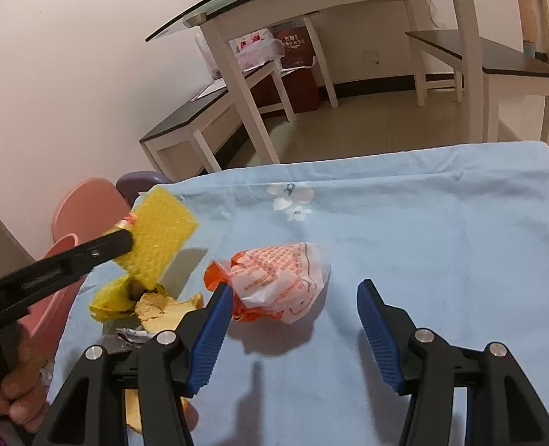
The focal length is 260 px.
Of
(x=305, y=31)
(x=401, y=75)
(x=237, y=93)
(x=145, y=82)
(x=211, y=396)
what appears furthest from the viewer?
(x=401, y=75)

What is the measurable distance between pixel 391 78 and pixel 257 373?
179.7cm

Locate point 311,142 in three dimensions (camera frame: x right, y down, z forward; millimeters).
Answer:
(191, -425, 1337)

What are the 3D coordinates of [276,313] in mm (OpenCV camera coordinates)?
(1, 50, 139)

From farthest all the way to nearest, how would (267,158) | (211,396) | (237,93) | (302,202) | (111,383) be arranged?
(267,158), (237,93), (302,202), (211,396), (111,383)

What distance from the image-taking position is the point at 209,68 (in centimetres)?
132.1

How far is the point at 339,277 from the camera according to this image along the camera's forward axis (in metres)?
0.168

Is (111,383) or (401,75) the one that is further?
(401,75)

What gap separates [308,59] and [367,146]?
0.739 m

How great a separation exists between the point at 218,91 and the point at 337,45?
0.903 m

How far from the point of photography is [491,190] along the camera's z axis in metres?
0.154

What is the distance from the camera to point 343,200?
212 millimetres

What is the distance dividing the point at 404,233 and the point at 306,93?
1637mm

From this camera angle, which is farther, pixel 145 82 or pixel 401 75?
pixel 401 75

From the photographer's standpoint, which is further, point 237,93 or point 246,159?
point 246,159

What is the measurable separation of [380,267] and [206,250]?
15.7cm

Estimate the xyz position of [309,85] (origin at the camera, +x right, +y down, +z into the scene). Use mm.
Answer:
(214, -890, 1532)

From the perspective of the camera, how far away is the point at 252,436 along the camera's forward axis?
114mm

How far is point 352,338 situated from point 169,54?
4.653ft

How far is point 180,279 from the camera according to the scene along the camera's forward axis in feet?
0.757

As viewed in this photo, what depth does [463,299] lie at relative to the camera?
0.396ft

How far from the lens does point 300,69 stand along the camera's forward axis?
4.788 ft

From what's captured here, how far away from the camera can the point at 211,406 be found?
0.136 m
